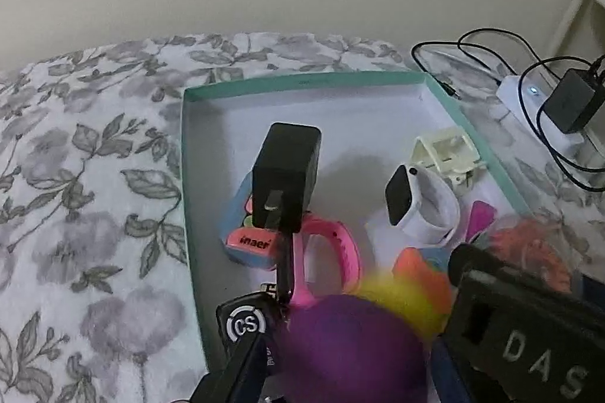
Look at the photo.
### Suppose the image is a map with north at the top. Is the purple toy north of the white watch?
no

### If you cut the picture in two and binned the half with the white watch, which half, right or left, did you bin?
right

